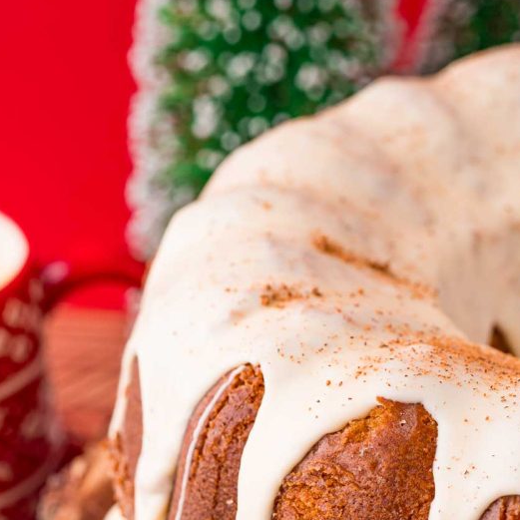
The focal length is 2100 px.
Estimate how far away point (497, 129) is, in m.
0.682
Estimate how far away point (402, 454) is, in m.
0.560
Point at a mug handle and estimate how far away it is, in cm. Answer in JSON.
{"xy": [83, 277], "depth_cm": 75.8}
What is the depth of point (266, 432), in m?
0.573
